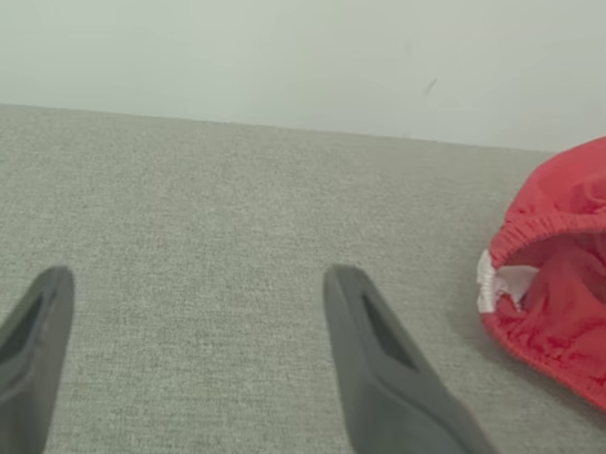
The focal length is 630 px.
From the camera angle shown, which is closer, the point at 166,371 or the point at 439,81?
the point at 166,371

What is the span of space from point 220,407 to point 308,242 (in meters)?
0.11

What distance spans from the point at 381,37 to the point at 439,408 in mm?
597

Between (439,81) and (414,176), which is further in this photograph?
(439,81)

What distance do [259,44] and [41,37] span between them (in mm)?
210

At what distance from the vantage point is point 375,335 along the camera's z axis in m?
0.09

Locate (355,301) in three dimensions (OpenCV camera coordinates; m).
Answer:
(0.008, 0.012, 0.098)

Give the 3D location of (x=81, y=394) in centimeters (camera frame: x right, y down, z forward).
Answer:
(-7.7, 5.9, 20.7)

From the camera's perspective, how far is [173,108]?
2.068 ft

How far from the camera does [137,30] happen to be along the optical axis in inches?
23.20

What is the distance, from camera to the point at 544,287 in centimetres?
27.7

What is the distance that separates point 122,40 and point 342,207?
0.35 m

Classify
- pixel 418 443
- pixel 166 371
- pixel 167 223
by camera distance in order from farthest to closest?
pixel 167 223 > pixel 166 371 > pixel 418 443

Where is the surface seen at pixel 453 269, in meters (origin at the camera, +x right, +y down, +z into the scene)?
(0.071, 0.021, 0.313)

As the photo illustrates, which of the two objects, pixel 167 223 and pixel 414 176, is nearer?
pixel 167 223

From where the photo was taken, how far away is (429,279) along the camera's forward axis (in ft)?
0.99

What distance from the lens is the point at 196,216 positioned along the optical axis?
31.5 centimetres

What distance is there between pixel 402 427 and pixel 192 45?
57.7cm

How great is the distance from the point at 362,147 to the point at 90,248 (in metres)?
0.23

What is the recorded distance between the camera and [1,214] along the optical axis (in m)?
0.29

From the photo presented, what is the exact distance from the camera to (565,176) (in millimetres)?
290

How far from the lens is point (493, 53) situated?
66.2 centimetres

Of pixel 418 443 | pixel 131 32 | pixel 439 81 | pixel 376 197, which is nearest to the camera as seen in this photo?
pixel 418 443
